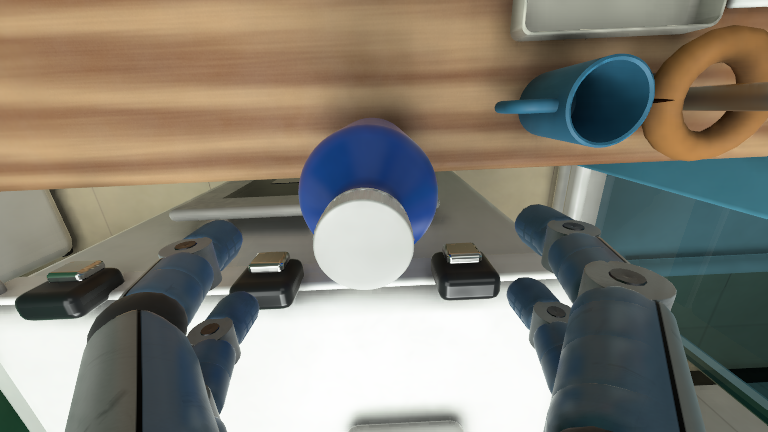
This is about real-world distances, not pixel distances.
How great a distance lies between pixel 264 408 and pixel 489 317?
29.9 cm

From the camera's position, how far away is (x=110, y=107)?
0.299 m

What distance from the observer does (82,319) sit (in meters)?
0.311

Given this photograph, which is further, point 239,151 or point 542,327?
point 239,151

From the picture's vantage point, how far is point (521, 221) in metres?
0.122

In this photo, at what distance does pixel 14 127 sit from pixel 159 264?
40.3cm

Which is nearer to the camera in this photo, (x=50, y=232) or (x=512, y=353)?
(x=512, y=353)

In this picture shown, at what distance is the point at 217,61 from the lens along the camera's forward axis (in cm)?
28.7

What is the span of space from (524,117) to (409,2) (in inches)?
6.25

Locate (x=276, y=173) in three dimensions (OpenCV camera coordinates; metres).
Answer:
(-0.123, -0.049, 0.329)

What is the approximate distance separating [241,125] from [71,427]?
0.313 metres

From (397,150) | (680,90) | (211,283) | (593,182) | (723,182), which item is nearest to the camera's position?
(211,283)

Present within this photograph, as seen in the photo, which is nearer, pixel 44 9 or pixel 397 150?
pixel 397 150

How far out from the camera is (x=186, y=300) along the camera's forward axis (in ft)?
0.263

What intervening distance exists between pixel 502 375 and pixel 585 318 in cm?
35.0

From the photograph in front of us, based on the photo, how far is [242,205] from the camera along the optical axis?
1.463 ft

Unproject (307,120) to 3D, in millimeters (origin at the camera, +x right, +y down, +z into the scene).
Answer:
(-82, -102, 308)

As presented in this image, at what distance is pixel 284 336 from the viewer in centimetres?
32.1

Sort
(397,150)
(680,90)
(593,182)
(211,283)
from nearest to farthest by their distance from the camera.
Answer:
(211,283)
(397,150)
(680,90)
(593,182)

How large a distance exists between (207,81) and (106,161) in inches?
5.96

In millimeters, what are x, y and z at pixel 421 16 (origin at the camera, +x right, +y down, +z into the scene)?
(36, -193, 277)

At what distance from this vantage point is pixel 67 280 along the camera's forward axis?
284 mm

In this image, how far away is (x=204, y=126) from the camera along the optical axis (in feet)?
1.010
